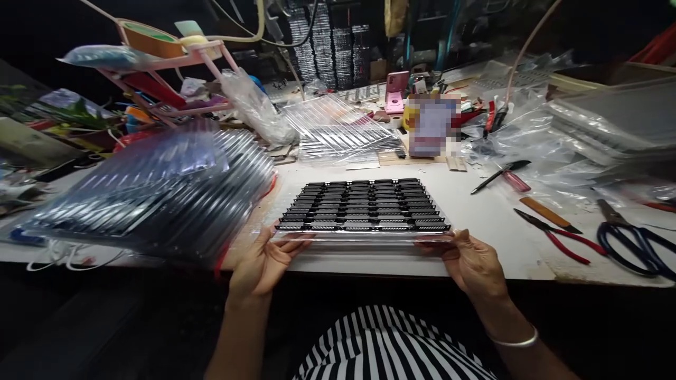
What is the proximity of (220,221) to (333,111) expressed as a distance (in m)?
0.52

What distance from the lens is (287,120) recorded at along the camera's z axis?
536 millimetres

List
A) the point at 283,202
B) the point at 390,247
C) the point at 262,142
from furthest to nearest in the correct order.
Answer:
1. the point at 262,142
2. the point at 283,202
3. the point at 390,247

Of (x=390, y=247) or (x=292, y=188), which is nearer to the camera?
(x=390, y=247)

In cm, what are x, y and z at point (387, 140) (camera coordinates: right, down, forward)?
(12.4, -18.7, 47.9)

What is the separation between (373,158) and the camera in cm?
49.8

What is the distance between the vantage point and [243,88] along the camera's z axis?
19.97 inches

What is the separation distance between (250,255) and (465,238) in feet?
0.97

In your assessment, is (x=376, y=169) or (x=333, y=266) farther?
(x=376, y=169)

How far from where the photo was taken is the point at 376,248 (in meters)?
0.26

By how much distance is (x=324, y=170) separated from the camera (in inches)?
18.99

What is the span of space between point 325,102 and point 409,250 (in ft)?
2.07

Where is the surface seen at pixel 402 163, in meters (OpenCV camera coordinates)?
(0.160, -0.095, 0.458)

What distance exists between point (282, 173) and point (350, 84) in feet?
8.89

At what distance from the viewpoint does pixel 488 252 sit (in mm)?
221

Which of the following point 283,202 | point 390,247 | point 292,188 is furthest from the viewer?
point 292,188

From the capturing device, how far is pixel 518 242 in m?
0.28

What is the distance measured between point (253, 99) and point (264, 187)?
38.4 cm

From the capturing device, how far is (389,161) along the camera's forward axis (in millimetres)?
469

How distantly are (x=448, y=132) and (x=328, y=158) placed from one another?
33.9 cm

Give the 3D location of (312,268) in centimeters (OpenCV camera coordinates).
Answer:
(-5.5, 18.1, 28.1)

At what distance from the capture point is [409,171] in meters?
0.42
